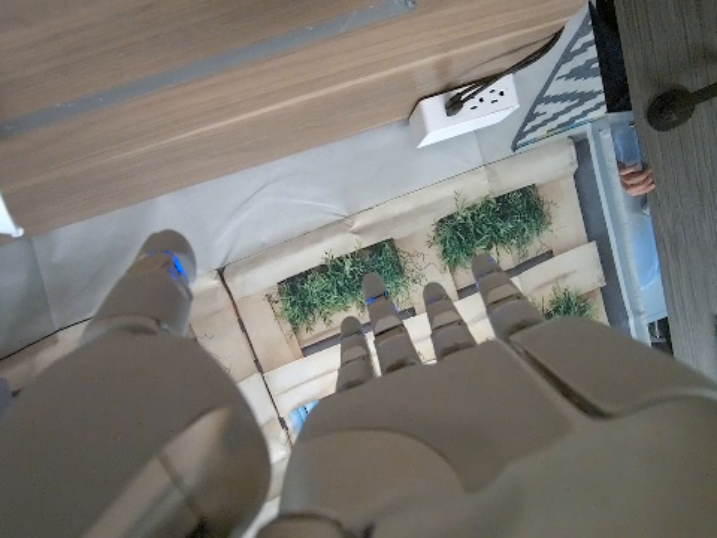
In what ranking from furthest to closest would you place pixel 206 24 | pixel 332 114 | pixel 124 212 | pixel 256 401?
pixel 256 401
pixel 124 212
pixel 332 114
pixel 206 24

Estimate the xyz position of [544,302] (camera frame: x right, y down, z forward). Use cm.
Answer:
(33.4, 5.6, 60.0)

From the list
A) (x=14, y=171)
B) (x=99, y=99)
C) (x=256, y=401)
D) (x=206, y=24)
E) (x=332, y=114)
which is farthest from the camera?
(x=256, y=401)

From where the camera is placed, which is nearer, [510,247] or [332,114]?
[332,114]

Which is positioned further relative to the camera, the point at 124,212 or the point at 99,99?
the point at 124,212

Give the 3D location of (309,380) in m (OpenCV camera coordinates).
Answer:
(-0.084, 0.177, 0.568)

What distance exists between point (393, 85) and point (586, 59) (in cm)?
41.1

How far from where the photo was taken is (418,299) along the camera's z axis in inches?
21.63

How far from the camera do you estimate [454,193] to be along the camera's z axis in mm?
557

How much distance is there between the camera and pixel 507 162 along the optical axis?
0.580 meters

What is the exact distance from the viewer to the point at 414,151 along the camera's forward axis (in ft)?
1.775

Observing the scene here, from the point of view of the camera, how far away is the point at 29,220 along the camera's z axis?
423 mm

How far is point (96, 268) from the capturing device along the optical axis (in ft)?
1.627

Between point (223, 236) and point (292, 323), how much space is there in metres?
0.168

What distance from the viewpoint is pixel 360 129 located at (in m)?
0.504

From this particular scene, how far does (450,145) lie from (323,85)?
28.9 centimetres

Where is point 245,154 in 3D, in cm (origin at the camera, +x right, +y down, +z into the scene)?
(-15.1, -14.0, 44.6)

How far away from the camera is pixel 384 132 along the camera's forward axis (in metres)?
0.530

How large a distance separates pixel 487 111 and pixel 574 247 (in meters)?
0.316

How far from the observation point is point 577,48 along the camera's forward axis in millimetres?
571

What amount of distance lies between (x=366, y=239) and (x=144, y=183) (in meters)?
0.314

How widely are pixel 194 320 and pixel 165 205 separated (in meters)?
0.169

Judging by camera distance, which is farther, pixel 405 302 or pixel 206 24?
pixel 405 302
